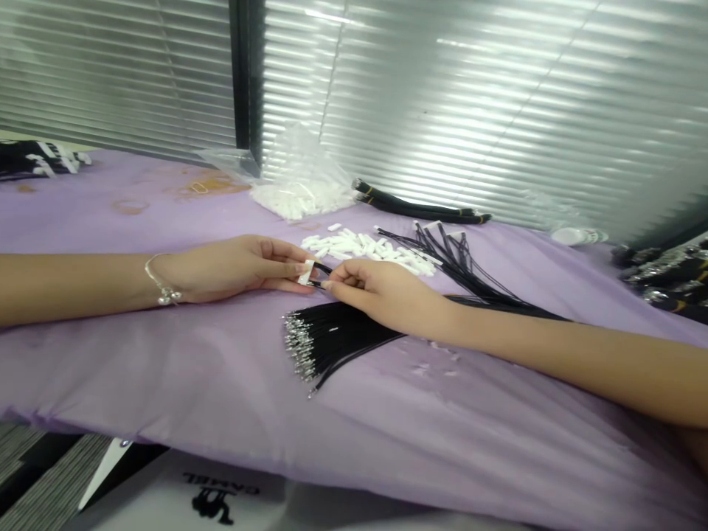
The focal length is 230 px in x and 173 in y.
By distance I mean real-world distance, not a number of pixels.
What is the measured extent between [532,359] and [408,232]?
30.3 cm

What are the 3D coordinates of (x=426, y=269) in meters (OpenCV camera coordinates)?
(0.095, 0.007, 0.326)

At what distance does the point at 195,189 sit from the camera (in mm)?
405

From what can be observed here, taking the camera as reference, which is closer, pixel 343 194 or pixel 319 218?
pixel 319 218

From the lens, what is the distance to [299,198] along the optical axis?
0.423 meters

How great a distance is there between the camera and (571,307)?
316 millimetres

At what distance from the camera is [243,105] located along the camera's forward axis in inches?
17.68

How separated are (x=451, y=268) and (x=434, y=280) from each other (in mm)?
51

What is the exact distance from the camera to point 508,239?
0.521 metres

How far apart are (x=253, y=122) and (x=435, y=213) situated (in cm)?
48.3

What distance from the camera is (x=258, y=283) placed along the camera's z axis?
21.4cm

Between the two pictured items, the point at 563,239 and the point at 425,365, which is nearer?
the point at 425,365

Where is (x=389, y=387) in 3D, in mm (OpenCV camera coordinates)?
(24, 113, 166)

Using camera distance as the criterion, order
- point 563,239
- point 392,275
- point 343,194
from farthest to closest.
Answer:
point 563,239 > point 343,194 > point 392,275

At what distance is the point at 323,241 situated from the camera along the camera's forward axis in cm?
32.2

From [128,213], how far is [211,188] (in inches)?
7.47

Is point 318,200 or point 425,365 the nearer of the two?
point 425,365

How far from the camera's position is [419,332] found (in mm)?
182

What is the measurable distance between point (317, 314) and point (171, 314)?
116 mm

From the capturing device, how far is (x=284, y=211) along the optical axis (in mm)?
388

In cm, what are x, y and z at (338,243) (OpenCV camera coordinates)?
(-2.3, -4.2, 32.8)

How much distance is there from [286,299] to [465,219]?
1.677ft

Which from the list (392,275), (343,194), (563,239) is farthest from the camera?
(563,239)
